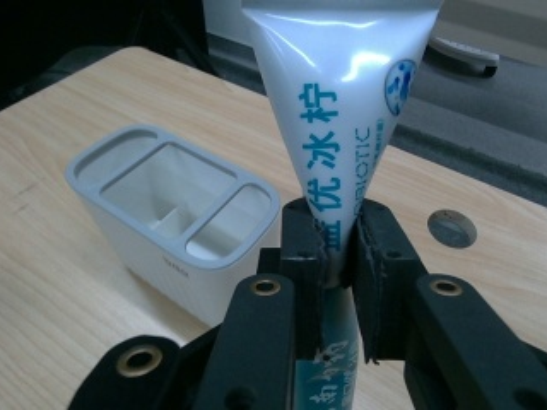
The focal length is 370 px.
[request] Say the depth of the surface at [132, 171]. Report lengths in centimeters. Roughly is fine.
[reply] roughly 27 centimeters
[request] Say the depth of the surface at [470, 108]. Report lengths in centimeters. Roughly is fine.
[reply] roughly 147 centimeters
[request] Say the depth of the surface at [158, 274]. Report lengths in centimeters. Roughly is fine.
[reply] roughly 28 centimeters
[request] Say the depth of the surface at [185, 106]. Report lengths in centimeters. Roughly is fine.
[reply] roughly 50 centimeters
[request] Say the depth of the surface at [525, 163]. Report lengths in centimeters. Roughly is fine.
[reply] roughly 126 centimeters
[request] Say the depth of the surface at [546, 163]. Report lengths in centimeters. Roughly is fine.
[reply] roughly 126 centimeters
